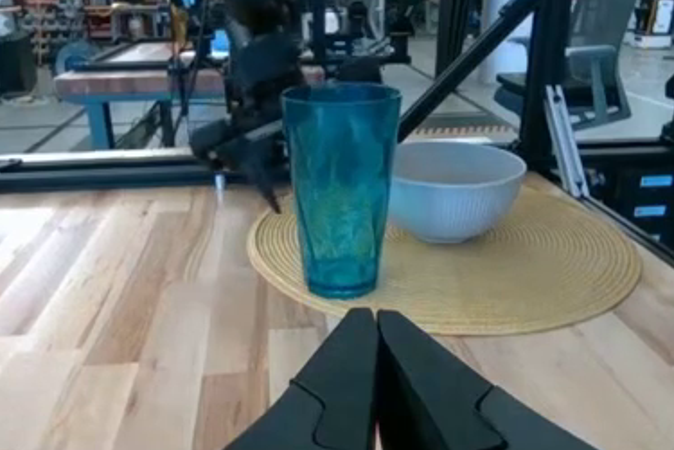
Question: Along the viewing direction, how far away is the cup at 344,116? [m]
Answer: 0.408

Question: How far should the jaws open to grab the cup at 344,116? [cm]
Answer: 7.2

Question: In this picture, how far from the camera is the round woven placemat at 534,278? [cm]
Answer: 50.7

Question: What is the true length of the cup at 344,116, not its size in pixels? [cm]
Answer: 17.2

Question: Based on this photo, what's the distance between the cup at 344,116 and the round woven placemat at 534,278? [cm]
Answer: 23.0

